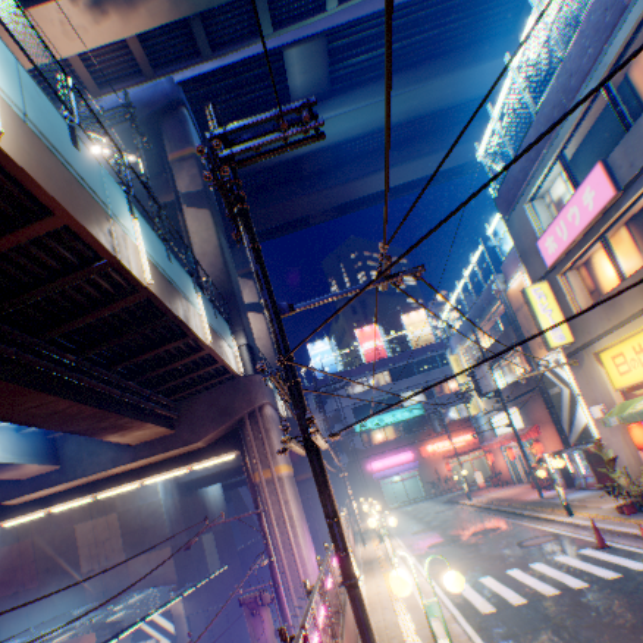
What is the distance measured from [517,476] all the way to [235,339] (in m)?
25.6

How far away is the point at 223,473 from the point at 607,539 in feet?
85.2

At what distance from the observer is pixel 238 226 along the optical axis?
8.28m

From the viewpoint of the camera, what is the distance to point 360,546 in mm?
25517

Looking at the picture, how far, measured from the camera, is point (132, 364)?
1580 cm

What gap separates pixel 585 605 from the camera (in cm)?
951

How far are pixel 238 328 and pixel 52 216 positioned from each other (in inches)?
543

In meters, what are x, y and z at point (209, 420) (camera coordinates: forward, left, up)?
(19.94, 4.98, -4.43)

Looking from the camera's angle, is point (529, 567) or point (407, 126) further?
point (407, 126)

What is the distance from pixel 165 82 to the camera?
26024mm

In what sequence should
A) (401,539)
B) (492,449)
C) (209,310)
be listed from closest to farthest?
1. (209,310)
2. (401,539)
3. (492,449)

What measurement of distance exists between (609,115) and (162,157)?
21266 mm

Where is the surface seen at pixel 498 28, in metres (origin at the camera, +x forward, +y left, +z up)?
(30.58, -10.16, 16.79)

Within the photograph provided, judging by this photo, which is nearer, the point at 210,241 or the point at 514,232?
the point at 514,232

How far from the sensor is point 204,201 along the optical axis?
24.3m

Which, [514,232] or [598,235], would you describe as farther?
[514,232]

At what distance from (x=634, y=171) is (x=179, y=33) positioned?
19.7 meters

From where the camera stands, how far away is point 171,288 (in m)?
13.5

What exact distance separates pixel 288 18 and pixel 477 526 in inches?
1033

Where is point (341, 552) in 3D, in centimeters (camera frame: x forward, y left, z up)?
(569, -24, -297)

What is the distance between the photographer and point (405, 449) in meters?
50.9

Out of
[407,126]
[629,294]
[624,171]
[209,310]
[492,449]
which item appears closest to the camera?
[624,171]

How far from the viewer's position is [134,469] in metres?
20.8
